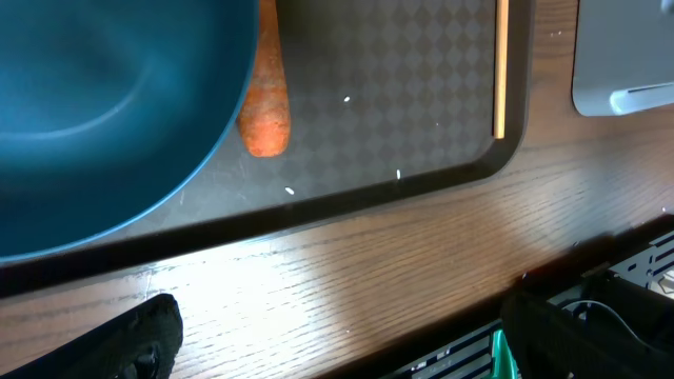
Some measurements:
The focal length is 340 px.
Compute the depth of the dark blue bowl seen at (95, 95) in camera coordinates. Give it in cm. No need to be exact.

roughly 17 centimeters

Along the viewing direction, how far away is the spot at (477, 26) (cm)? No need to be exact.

roughly 25 centimeters

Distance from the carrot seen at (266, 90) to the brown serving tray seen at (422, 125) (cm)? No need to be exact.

roughly 12 centimeters

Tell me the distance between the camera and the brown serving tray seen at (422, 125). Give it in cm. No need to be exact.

roughly 25 centimeters

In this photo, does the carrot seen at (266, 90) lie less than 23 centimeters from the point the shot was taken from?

yep

